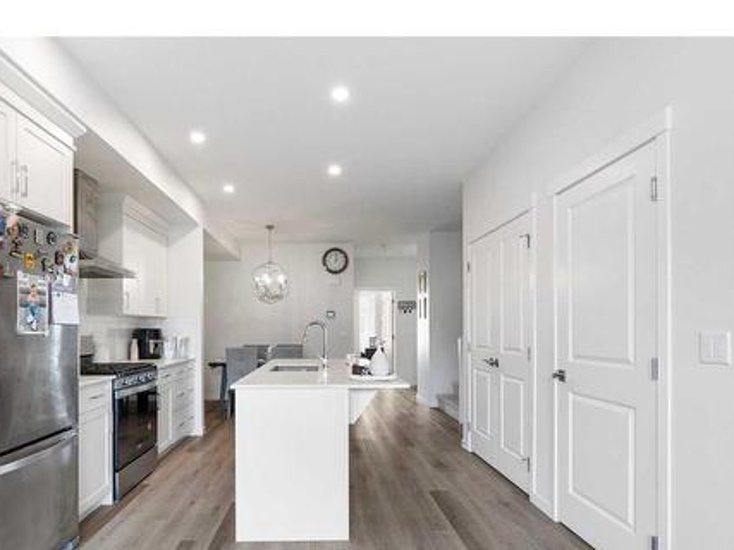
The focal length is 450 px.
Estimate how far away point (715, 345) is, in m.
1.656
